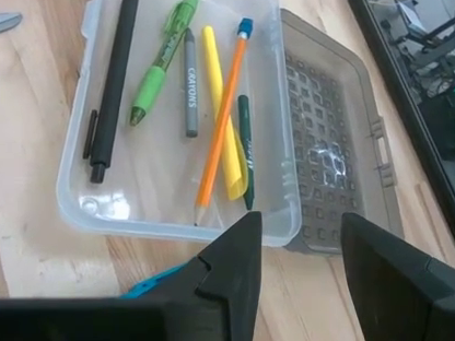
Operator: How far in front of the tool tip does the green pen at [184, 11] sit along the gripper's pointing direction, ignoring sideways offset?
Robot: 18.7 centimeters
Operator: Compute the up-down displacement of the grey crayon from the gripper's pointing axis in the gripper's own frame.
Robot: Up 3.1 centimeters
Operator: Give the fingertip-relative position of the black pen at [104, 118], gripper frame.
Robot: Left 10.0 centimeters, up 1.2 centimeters, forward 9.4 centimeters
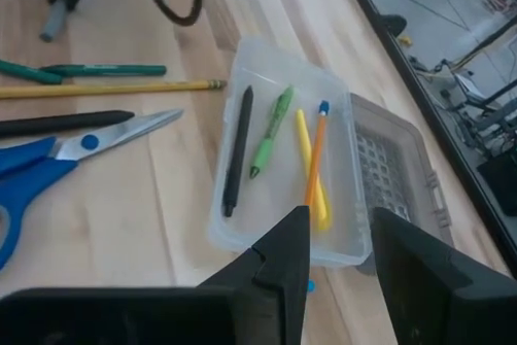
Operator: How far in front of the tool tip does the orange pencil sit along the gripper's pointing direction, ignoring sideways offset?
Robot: 18.5 centimeters
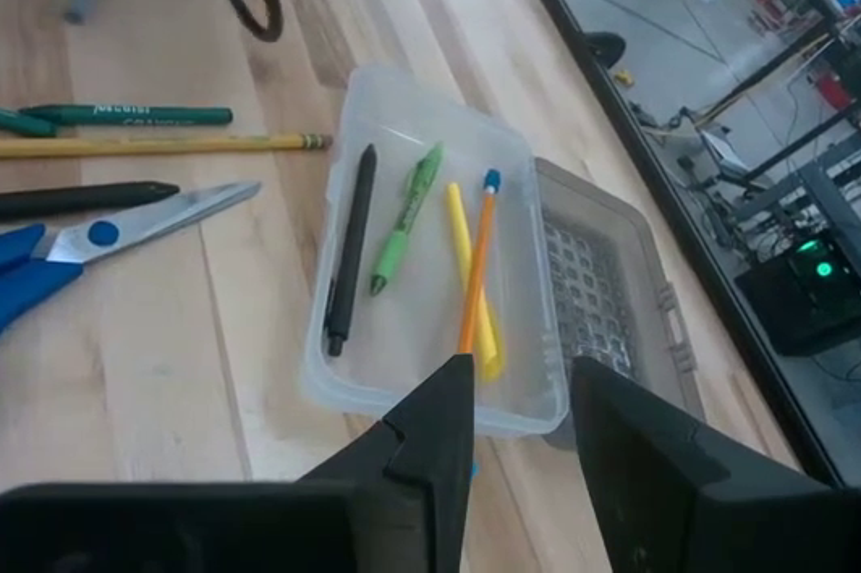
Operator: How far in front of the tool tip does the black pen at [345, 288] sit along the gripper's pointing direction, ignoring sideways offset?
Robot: 14.7 centimeters
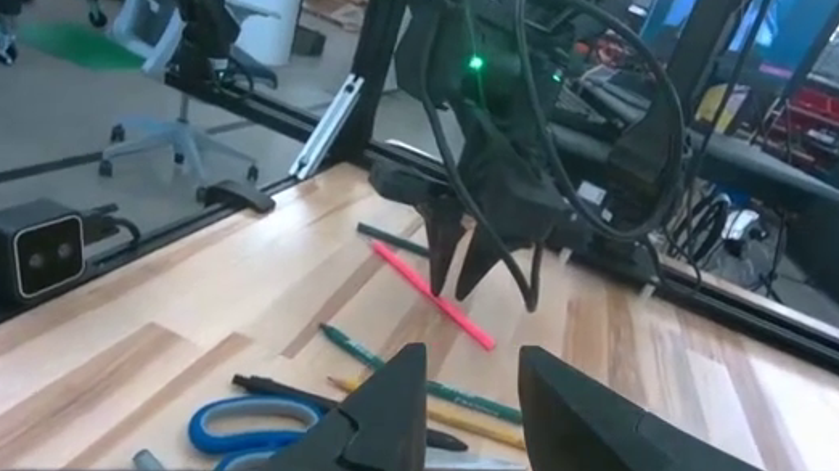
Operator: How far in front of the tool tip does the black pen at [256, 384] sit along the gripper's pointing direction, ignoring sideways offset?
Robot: 16.8 centimeters
